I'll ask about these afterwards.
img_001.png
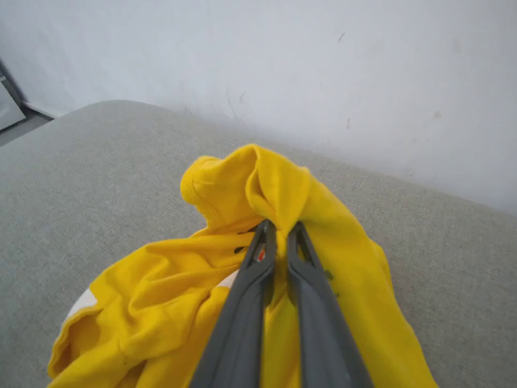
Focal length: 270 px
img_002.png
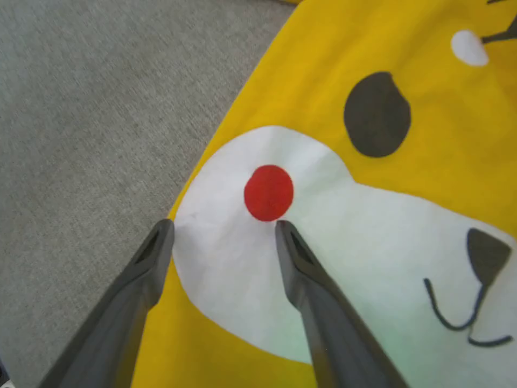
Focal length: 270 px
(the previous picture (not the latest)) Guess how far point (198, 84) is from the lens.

0.602 m

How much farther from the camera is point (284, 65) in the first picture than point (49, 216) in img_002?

0.315 m

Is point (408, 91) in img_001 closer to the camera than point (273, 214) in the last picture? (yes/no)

no

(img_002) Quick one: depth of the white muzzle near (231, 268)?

0.109 m

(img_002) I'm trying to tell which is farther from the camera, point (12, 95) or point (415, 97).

point (12, 95)

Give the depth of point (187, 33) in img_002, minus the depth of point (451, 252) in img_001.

-0.094 m

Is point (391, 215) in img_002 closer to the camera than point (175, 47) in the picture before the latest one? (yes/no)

yes

